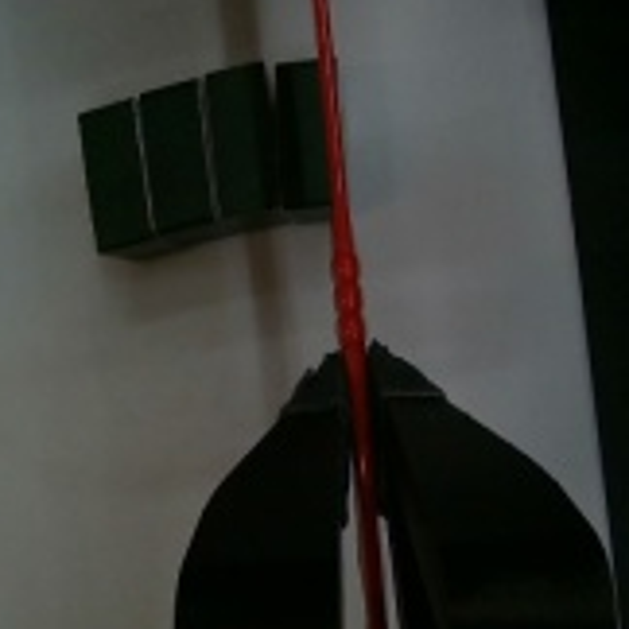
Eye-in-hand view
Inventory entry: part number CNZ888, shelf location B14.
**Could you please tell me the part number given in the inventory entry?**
The part number is CNZ888.

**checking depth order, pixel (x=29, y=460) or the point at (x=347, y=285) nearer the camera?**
point at (x=347, y=285)

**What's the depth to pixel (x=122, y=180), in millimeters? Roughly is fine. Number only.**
192

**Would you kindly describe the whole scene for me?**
A black gripper at the bottom of the view is closed around a thin red rod-like object that runs up to the top edge. Behind it, four dark green blocks stand in a row on a pale surface. The lighting is dim, and there is a dark area along the right side.

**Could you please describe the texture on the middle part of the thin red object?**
It has a bumpy, ridged section that looks a little like a twist.

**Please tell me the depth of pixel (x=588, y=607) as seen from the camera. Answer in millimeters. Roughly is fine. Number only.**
70

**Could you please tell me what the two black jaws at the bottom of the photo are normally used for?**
They are normally used for gripping and holding objects.

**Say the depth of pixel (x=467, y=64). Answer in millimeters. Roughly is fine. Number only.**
214

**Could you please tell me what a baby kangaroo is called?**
A joey.

